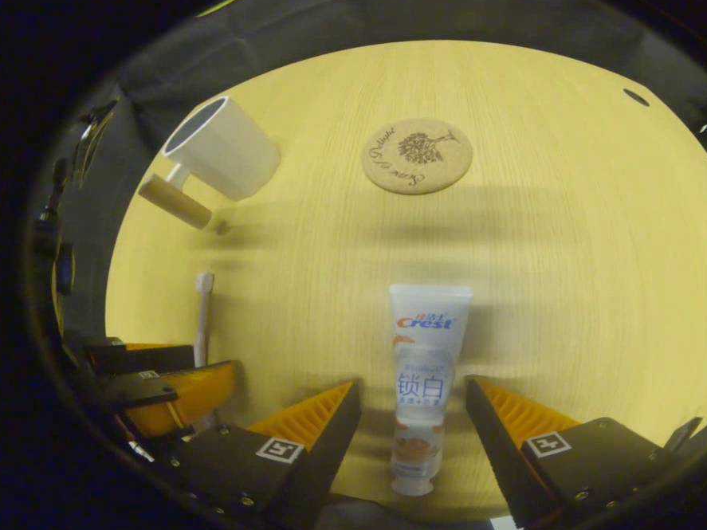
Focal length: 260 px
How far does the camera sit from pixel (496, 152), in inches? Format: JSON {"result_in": 6.8}
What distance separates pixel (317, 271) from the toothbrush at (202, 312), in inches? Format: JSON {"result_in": 5.4}
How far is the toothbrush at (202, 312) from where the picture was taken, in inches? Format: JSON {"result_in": 8.7}
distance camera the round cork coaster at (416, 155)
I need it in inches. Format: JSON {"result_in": 7.6}
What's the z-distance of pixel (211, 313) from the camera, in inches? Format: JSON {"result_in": 8.8}
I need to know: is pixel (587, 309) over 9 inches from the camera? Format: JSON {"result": false}
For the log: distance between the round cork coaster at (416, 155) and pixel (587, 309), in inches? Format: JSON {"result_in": 7.5}
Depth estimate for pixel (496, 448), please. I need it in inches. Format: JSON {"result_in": 2.7}
